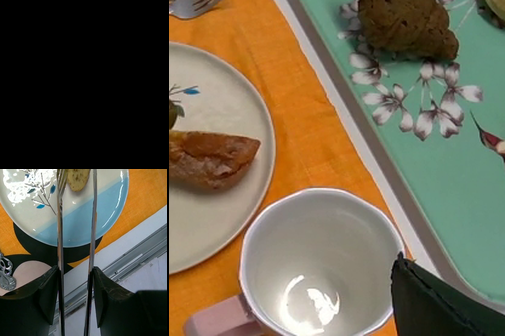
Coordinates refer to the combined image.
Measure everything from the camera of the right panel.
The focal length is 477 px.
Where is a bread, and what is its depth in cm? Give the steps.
Pixel: (207, 157)
Opposite edges: (201, 190), (207, 133)
Size in pixels = √((207 - 201)² + (190 - 133)²) = 57 px
True size ≈ 4.3 cm
Depth = focal length × true size / size in pixels = 477 × 4.3 / 57 = 36.0 cm
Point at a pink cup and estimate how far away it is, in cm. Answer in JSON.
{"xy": [316, 271], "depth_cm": 32.7}
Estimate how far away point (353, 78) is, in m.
0.41
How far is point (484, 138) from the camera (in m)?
0.39
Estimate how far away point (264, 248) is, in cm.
26.3
